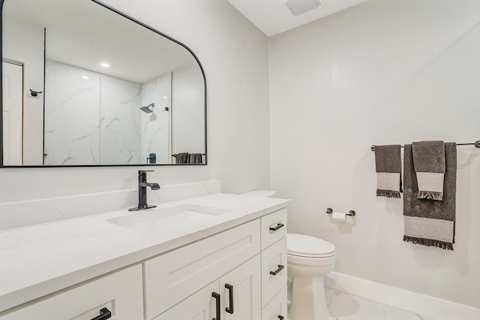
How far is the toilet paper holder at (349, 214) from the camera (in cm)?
193.9
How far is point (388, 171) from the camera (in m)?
1.725
